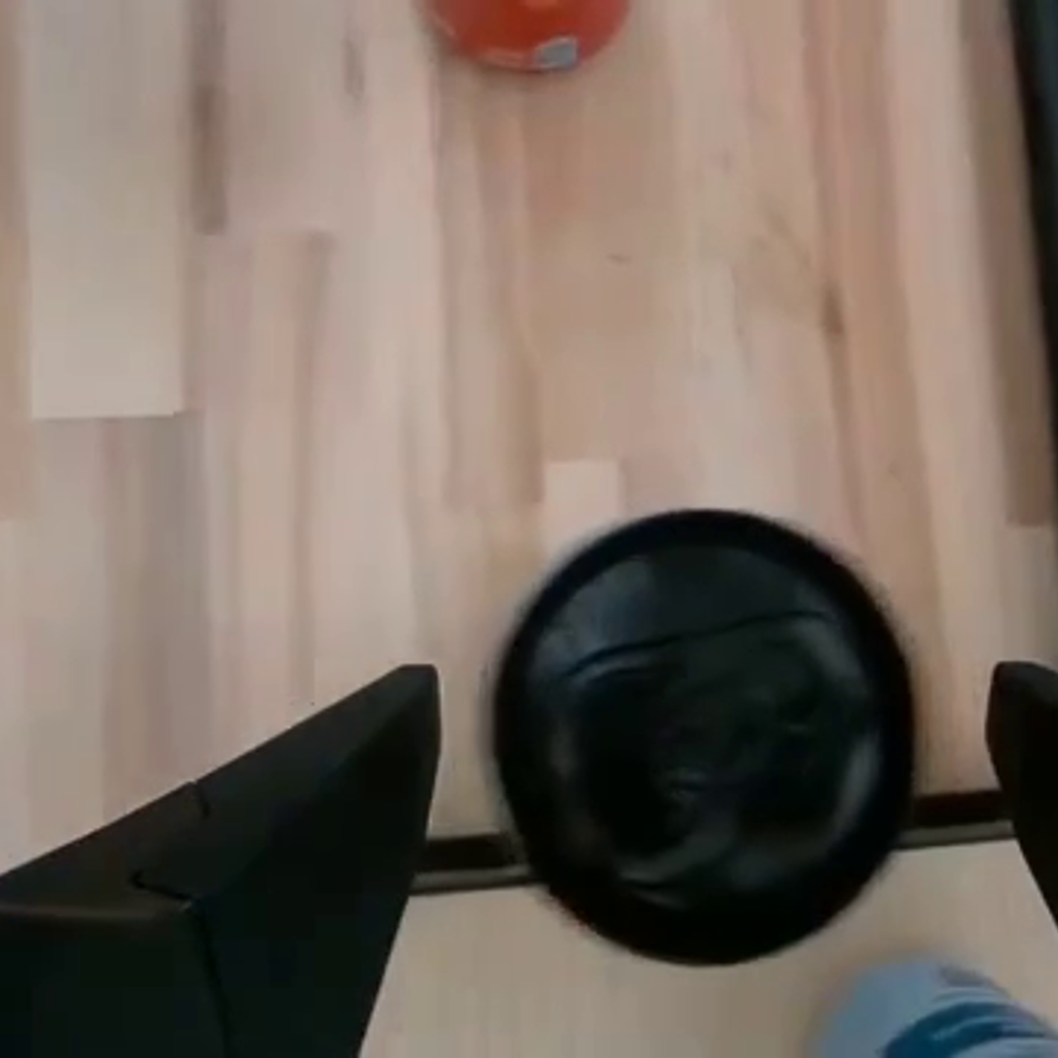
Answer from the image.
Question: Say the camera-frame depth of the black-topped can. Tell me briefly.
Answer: It's about 9.7 in away.

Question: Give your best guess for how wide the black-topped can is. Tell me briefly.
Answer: Looks like 4.4 in.

